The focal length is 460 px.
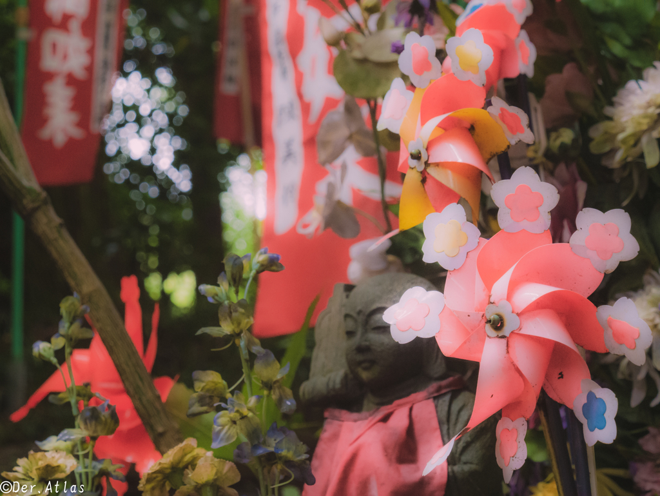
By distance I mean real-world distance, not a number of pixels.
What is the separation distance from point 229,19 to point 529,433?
2.60 metres

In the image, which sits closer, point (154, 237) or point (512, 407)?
point (512, 407)

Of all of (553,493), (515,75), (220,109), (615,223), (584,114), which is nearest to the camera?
(615,223)

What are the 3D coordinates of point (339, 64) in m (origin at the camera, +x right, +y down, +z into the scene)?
(0.01, -0.19, 0.47)

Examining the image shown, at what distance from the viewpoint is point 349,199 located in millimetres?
759

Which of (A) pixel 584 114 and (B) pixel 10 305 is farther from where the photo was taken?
(B) pixel 10 305

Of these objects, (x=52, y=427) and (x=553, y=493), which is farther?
(x=52, y=427)

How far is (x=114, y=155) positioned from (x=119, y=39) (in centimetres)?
100

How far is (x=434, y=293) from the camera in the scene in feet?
1.04

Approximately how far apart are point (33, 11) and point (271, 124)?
1343 mm

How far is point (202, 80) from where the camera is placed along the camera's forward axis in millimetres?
3262

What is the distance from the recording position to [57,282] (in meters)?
2.27

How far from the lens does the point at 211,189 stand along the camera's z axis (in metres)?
3.17

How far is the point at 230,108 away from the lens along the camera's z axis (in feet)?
8.49

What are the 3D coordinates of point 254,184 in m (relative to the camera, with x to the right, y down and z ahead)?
(-0.38, -0.32, 2.30)

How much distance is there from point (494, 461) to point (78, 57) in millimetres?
2170

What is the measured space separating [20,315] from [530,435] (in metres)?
1.96

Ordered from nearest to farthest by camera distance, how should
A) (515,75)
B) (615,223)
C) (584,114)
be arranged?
(615,223), (515,75), (584,114)

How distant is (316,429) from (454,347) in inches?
11.5

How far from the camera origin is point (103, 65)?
198 centimetres

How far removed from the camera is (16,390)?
1.90 metres

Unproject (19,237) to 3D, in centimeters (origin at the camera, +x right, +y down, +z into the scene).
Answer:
(-122, -4, 181)

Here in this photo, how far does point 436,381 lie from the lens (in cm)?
41
